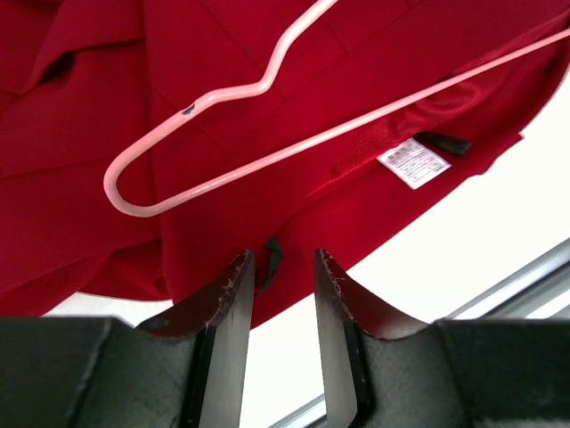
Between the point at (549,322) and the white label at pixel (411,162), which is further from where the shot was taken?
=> the white label at pixel (411,162)
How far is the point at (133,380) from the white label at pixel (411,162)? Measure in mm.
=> 198 millimeters
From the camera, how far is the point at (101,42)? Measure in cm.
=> 18.7 centimeters
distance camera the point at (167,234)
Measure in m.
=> 0.166 meters
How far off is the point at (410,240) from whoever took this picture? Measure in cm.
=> 24.4 centimeters
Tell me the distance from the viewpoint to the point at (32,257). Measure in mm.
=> 187 millimeters
